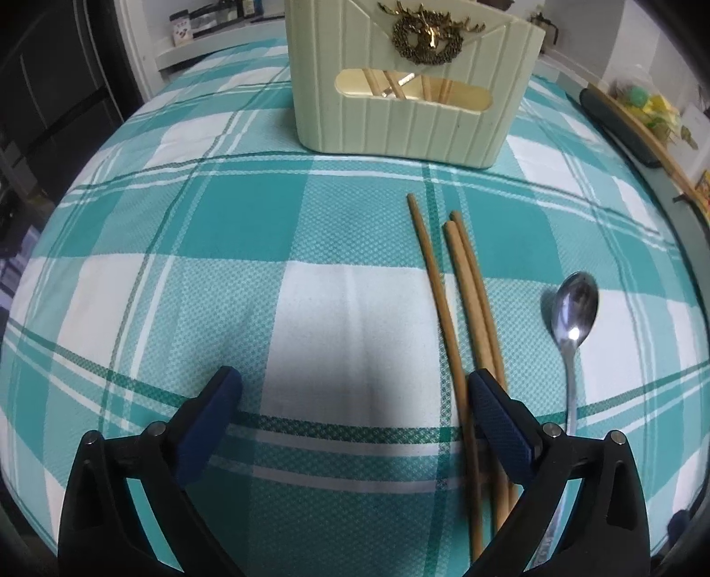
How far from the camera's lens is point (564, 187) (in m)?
0.179

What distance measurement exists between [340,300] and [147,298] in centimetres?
11.0

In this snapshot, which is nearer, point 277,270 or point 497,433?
point 497,433

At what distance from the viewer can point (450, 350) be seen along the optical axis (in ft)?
0.370

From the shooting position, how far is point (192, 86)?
284 millimetres

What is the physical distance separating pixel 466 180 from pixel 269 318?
0.156 meters

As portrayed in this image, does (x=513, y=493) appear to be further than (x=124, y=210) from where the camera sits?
No

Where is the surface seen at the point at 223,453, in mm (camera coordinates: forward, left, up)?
(93, 55, -68)

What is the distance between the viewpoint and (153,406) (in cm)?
9.8

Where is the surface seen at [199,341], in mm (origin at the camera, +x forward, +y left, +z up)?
(114, 73, -23)

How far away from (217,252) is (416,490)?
15.0cm

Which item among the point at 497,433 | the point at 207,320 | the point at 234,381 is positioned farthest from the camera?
the point at 207,320

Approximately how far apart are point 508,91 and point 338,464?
219mm

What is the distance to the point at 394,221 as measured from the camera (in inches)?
5.81

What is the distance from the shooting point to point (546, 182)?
7.03 inches

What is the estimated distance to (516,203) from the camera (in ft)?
0.531

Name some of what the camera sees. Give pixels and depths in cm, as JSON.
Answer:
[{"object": "metal spoon", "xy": [573, 311], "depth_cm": 10.7}, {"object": "cream ribbed utensil holder", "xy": [413, 111], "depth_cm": 14.1}, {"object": "teal-and-white plaid tablecloth", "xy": [249, 231], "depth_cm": 14.4}]

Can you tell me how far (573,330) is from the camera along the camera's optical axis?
0.354 ft
